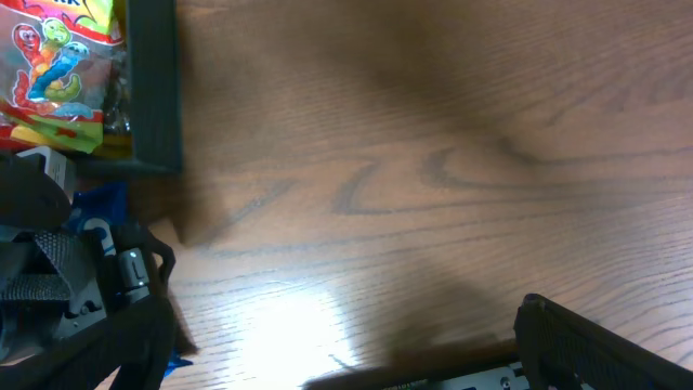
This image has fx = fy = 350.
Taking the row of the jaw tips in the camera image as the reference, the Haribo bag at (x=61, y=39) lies above it.
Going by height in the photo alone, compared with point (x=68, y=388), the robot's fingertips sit higher.
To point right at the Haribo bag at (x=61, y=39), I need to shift 20.7 cm left and 6.8 cm up.
